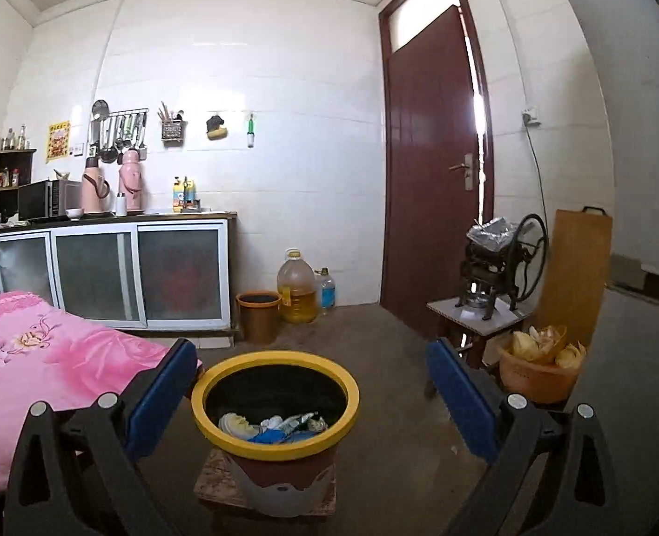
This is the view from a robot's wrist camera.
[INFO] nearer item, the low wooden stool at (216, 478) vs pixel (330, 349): The low wooden stool at (216, 478)
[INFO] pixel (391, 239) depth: 7.1 ft
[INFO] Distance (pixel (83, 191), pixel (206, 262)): 3.6 ft
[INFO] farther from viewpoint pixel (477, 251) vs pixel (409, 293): Pixel (409, 293)
